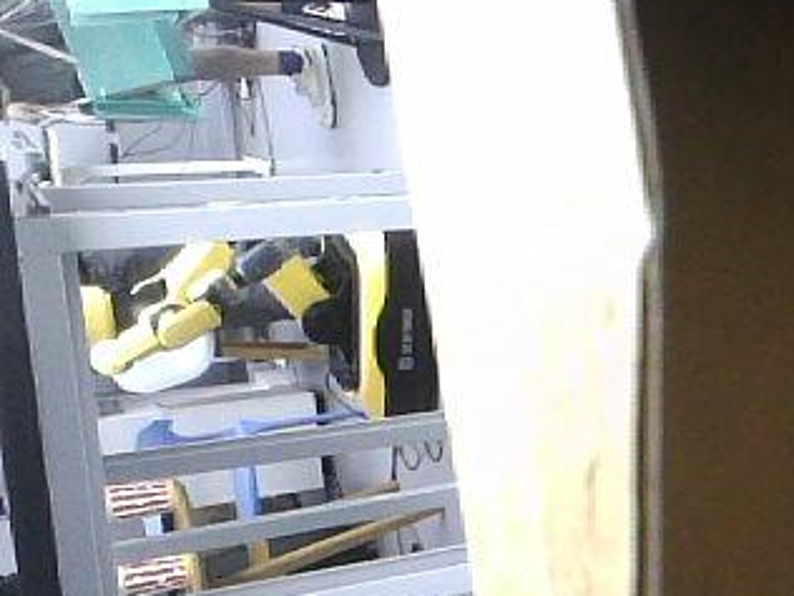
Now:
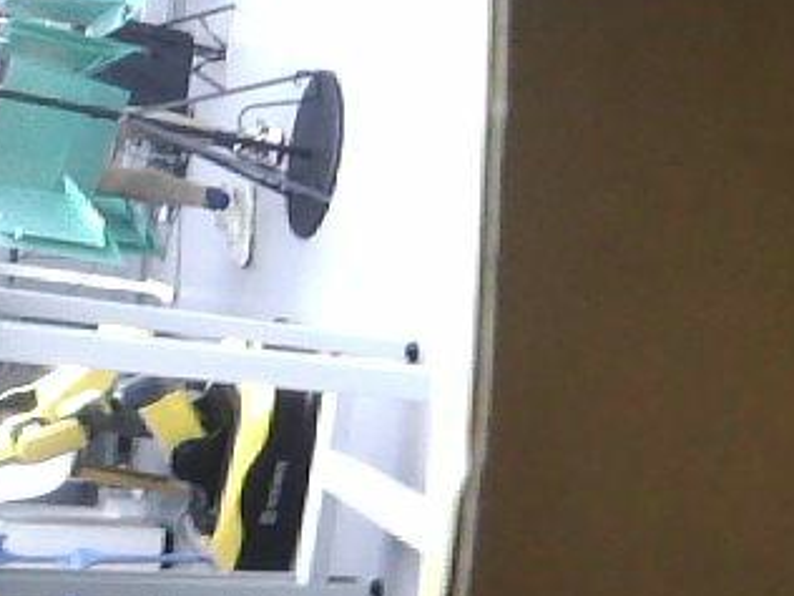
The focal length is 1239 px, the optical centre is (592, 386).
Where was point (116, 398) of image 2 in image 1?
[239, 273]
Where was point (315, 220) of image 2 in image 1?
[386, 64]
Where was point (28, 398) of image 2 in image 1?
[159, 288]
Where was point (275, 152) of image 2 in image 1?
[336, 3]
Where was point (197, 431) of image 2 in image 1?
[320, 293]
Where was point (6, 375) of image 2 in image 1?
[133, 271]
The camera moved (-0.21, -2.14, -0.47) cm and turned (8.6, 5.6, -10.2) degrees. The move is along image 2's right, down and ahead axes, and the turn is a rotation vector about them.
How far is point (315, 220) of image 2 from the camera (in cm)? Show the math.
In image 1: (386, 64)
Lens distortion: small
Without the rotation = (386, 64) rotated by (-8.6, -5.6, 10.2) degrees = (311, 210)
Disparity in y = 210 - 220 = -10 px
Pixels from centre = 210 - 386 = -176 px
Depth = (focal length * move down - pixels from centre * move ahead) / disparity = (1239 * (-2.14) - (-176) * (-0.47)) / (-10) = (-2651.46 - 82.72) / (-10) = -2734.18 / (-10) = 273.4 cm
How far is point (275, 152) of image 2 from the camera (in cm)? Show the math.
In image 1: (336, 3)
Lens distortion: small
Without the rotation = (336, 3) rotated by (-8.6, -5.6, 10.2) degrees = (275, 143)
Disparity in y = 143 - 152 = -9 px, too small to triangulate
Depth ~ 288.1 cm
